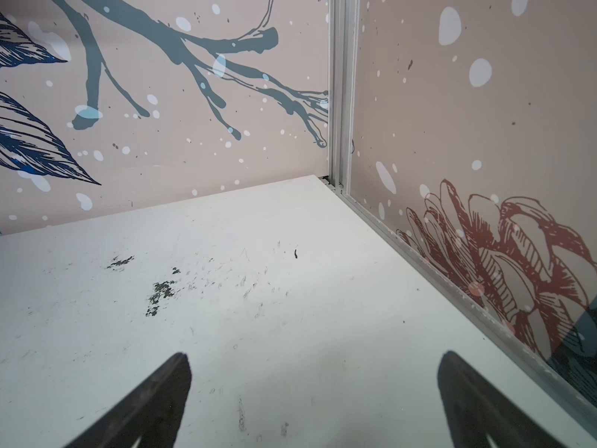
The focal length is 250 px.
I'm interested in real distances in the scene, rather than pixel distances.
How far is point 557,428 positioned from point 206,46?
0.556 meters

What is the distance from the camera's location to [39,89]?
1.188 feet

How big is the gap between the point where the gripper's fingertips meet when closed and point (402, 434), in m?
0.134

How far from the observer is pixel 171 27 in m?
0.373

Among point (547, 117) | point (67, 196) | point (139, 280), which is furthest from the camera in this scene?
point (67, 196)

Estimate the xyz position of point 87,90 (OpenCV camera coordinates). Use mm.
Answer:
(-301, -180, 378)

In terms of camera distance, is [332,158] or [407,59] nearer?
[407,59]

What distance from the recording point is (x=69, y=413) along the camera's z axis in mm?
201

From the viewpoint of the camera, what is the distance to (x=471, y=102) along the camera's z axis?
0.244 m

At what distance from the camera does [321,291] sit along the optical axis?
27.8 cm

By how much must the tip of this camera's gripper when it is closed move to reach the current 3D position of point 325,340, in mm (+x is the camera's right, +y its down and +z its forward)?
(20, 51, 136)

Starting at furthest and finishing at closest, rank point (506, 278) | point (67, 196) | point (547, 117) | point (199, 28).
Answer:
point (67, 196) → point (199, 28) → point (506, 278) → point (547, 117)

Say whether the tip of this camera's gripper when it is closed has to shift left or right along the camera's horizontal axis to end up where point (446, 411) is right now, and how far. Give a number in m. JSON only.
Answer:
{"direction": "right", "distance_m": 0.047}

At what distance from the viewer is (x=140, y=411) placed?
0.072m

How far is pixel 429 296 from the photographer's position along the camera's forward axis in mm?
262

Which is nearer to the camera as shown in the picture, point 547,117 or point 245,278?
point 547,117

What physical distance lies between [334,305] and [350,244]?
3.97 inches

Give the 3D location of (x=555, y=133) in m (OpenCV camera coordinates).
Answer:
(0.205, -0.068, 0.185)

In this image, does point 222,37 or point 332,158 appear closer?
point 222,37

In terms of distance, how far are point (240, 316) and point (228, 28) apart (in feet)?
1.301

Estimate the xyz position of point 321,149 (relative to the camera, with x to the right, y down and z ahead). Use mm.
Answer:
(50, -149, 531)

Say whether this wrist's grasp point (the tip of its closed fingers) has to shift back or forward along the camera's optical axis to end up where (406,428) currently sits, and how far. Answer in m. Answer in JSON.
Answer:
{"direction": "forward", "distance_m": 0.079}

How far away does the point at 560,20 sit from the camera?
6.58 inches

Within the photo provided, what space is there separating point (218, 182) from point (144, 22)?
0.239 m

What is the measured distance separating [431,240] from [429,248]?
0.57 inches

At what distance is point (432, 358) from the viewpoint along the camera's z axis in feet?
0.688

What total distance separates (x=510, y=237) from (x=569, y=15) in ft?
0.564
